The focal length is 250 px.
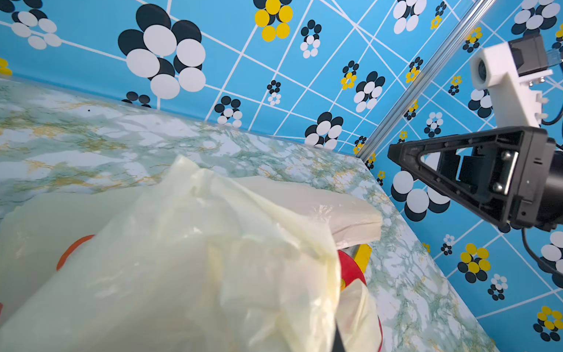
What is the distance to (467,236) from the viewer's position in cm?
67.5

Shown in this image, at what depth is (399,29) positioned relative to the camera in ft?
2.109

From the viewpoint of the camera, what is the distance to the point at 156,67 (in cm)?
52.7

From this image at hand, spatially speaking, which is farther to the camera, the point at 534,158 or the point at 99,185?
the point at 99,185

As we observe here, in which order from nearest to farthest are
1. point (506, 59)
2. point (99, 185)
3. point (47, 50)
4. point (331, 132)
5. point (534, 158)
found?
point (534, 158)
point (506, 59)
point (99, 185)
point (47, 50)
point (331, 132)

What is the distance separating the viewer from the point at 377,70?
722 millimetres

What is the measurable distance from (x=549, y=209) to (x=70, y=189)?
52.7cm

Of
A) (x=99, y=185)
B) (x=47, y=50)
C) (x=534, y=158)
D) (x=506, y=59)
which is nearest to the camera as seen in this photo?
(x=534, y=158)

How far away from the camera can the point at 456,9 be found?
64.9 centimetres

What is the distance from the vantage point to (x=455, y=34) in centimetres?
69.9

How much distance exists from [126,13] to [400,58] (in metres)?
0.698

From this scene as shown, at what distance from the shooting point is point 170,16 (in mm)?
473

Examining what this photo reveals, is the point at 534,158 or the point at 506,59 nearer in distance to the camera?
the point at 534,158

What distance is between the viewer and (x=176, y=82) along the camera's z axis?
561 millimetres

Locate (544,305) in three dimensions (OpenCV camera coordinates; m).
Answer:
(0.629, 0.292, 0.539)

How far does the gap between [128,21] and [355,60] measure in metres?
0.529

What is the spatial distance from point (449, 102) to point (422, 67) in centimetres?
14.4

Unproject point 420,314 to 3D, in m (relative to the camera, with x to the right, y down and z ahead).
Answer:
(0.304, 0.279, 0.521)

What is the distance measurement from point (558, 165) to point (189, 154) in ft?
1.712

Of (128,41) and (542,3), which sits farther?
(542,3)

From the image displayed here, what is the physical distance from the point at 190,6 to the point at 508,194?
1.808 ft

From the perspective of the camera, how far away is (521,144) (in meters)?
0.144

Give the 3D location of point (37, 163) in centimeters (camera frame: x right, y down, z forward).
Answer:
(-31.8, -1.8, 36.9)
